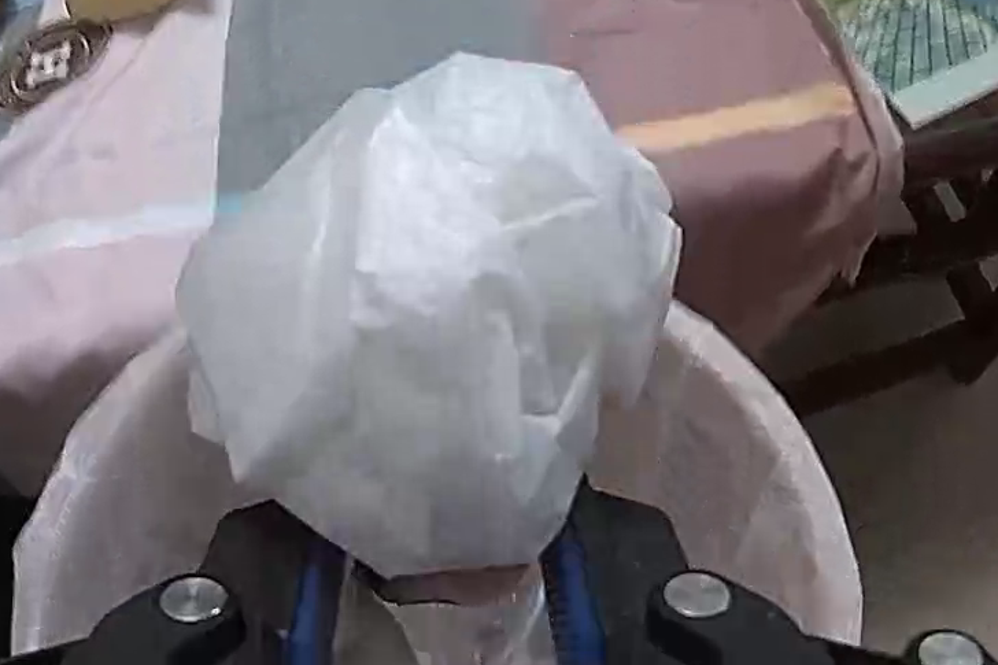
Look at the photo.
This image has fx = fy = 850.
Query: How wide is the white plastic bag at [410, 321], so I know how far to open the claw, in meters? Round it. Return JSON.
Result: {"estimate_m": 0.04}
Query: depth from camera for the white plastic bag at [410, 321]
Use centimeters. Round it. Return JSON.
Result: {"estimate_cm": 8}
